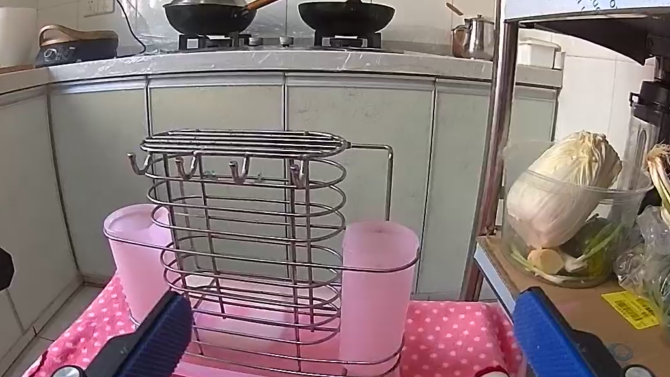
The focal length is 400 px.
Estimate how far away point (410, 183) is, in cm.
112.8
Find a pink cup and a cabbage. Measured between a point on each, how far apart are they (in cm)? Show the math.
Pink cup: pixel (375, 299), depth: about 29.7 cm
Cabbage: pixel (545, 210), depth: about 46.9 cm
Difference in the image plane: about 23.3 cm
Depth difference = 46.9 - 29.7 = 17.2 cm
Total distance = sqrt(difference in the image plane^2 + depth difference^2) = sqrt(23.3^2 + 17.2^2) = 29.0 cm
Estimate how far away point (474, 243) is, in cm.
66.2
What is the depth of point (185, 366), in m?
0.326
